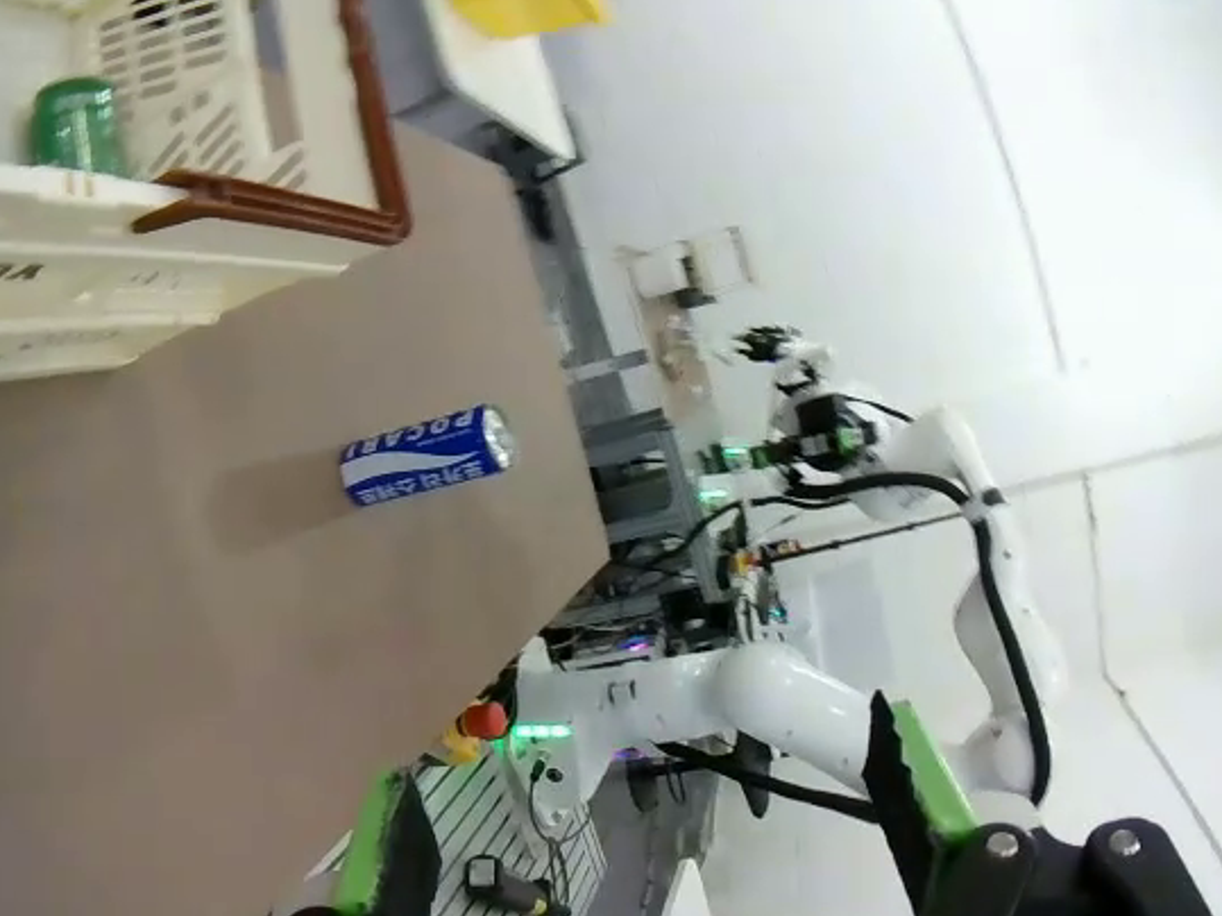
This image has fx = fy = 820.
Prompt: The blue can at (x=429, y=459): how wide in centimetres? Digits only.
Response: 4.9

Prompt: Compute the depth of the basket at (x=30, y=275) in camera coordinates. [centimetres] Digits only.
Response: 22.3

Prompt: Report the depth value at the green can at (x=78, y=125). [centimetres] Digits only.
Response: 34.2

